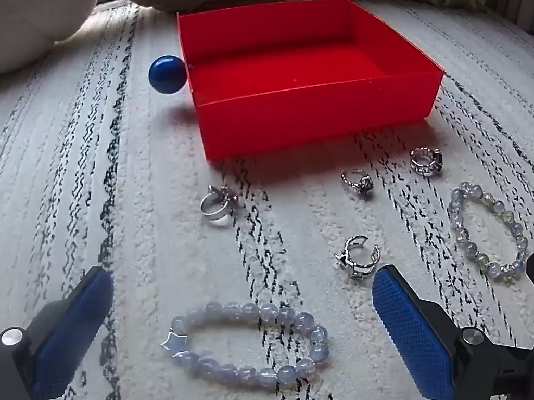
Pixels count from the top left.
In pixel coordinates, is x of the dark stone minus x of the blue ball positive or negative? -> positive
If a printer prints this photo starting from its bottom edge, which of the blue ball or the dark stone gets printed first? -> the dark stone
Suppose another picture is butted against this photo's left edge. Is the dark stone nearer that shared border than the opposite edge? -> no
